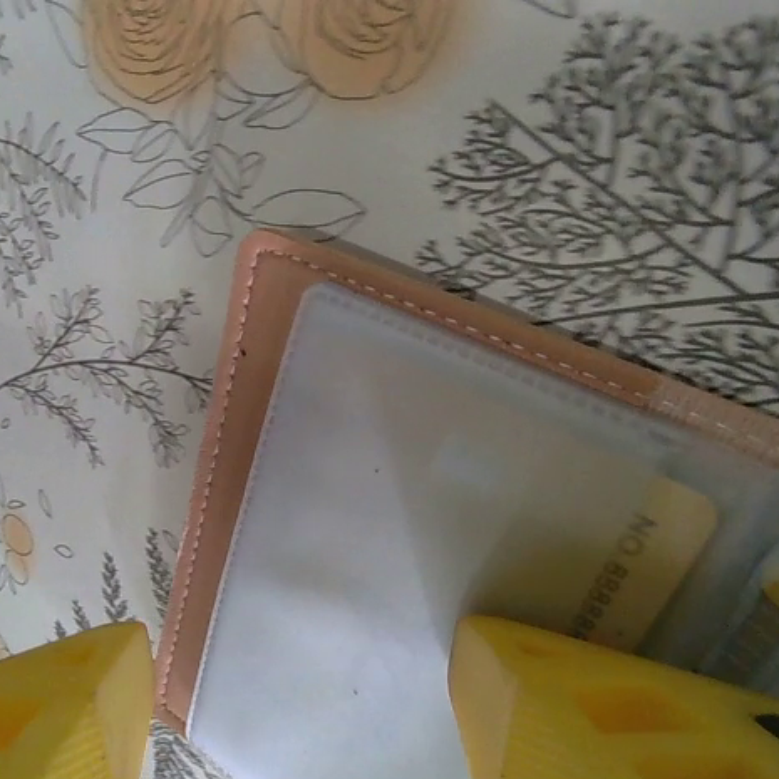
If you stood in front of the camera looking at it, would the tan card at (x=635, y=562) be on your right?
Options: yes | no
no

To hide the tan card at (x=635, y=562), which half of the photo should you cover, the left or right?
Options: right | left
right

